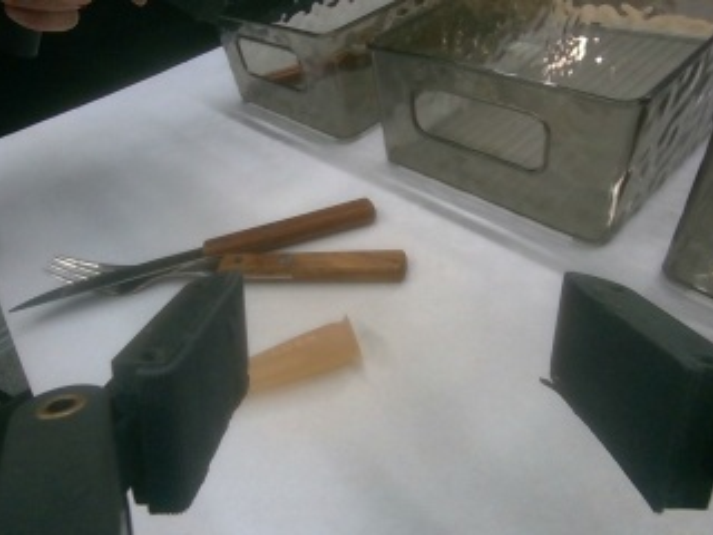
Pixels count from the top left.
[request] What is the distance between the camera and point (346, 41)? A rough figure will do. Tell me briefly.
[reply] I'd say 30 cm.
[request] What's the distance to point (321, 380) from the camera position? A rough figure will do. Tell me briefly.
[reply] Close to 21 cm.
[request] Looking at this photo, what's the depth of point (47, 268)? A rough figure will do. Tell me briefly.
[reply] Its depth is about 30 cm.
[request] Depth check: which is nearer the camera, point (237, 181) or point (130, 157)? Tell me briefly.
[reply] Point (237, 181), it seems.
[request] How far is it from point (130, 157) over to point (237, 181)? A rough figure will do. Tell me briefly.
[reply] I get 12 cm.
